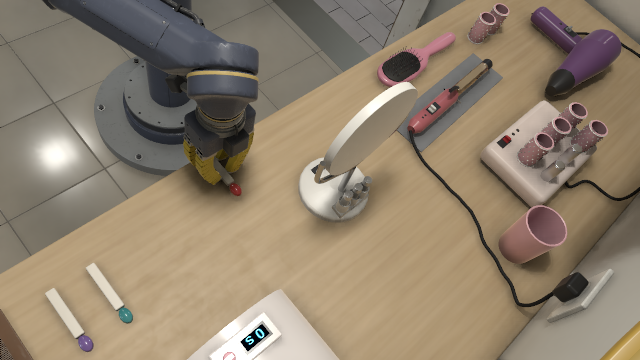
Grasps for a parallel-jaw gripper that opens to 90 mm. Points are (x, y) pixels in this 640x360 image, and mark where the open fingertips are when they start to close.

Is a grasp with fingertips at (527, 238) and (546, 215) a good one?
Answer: No

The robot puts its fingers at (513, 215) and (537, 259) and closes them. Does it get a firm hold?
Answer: Yes

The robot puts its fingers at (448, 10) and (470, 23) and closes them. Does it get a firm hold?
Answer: No

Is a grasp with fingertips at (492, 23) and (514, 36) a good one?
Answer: No

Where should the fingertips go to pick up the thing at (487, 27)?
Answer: [[469, 21], [492, 34]]

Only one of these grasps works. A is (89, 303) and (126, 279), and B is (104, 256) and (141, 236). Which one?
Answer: A

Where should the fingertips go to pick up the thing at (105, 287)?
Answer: [[97, 301], [121, 285]]

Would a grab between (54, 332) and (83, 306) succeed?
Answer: Yes

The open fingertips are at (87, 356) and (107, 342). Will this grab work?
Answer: No

